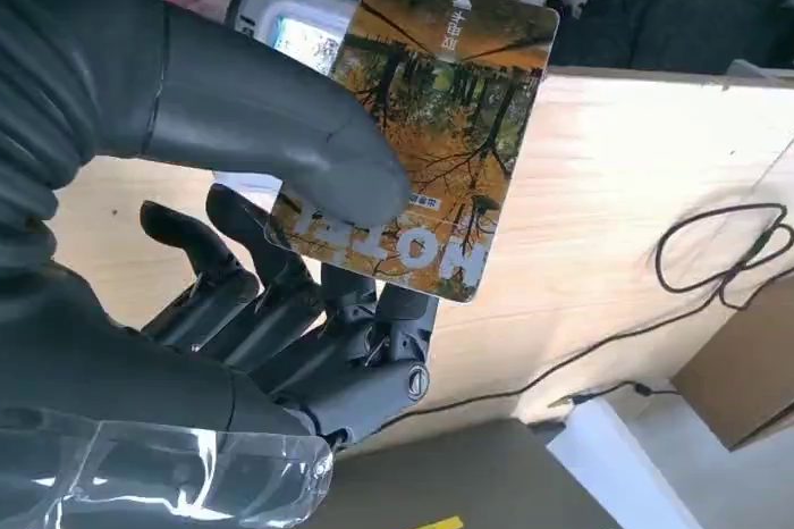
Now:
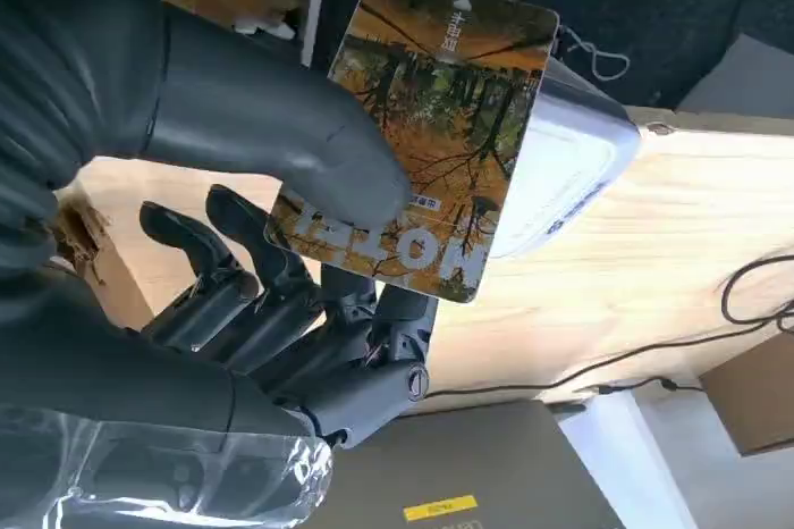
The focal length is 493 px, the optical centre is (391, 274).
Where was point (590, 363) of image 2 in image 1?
[555, 363]
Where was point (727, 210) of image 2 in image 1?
[627, 164]
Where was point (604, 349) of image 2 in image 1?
[565, 345]
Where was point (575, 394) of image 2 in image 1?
[552, 409]
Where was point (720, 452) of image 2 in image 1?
[713, 458]
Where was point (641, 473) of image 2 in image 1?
[632, 478]
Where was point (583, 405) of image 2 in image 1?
[564, 423]
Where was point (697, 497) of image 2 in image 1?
[700, 508]
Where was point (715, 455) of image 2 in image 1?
[708, 462]
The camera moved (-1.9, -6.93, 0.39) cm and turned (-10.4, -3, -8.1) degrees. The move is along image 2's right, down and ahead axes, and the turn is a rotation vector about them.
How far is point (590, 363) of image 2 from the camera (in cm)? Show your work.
Same point in image 1: (555, 363)
Lens distortion: small
Without the rotation = (555, 363) rotated by (10.4, 3, 8.1) degrees = (573, 298)
Parallax in y = 298 - 363 = -65 px
Pixels from centre = 298 - 274 = 24 px
Depth = (focal length * move down - pixels from centre * move ahead) / parallax = (493 * (-6.93) - 24 * 0.39) / (-65) = (-3416.49 - 9.36) / (-65) = -3425.85 / (-65) = 52.7 cm
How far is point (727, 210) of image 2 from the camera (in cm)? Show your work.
Same point in image 1: (627, 164)
Lens distortion: small
Without the rotation = (627, 164) rotated by (10.4, 3, 8.1) degrees = (695, 101)
Parallax in y = 101 - 210 = -109 px
Pixels from centre = 101 - 274 = -173 px
Depth = (focal length * move down - pixels from centre * move ahead) / parallax = (493 * (-6.93) - (-173) * 0.39) / (-109) = (-3416.49 - (-67.47)) / (-109) = -3349.02 / (-109) = 30.7 cm
